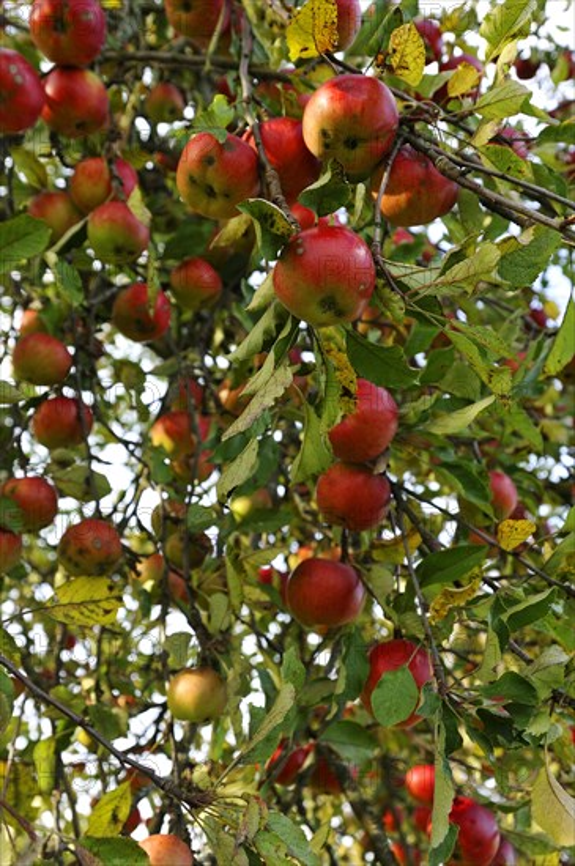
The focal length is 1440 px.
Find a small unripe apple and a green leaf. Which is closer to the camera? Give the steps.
Small unripe apple: at (196, 695), depth: about 130.6 cm
Green leaf: at (394, 696), depth: about 107.2 cm
Compare the depths: 107.2 < 130.6
Closer to the camera: green leaf
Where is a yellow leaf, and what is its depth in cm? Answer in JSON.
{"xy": [407, 54], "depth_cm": 111.6}
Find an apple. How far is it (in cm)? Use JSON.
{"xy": [352, 123], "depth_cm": 109.1}
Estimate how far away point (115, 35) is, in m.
1.72
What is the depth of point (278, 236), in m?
0.99
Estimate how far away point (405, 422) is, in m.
1.29
